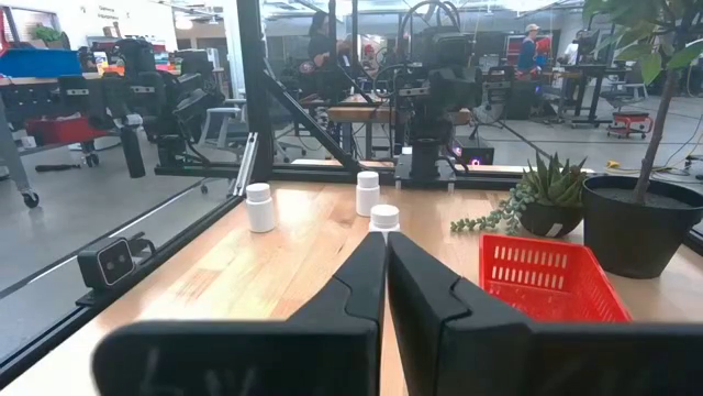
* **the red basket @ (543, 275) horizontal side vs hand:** right
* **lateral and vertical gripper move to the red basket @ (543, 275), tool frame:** 205 millimeters right, 166 millimeters down
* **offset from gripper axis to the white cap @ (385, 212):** 31 millimeters right, 120 millimeters down
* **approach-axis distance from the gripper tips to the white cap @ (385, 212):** 318 millimeters
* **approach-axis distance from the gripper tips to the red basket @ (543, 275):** 247 millimeters
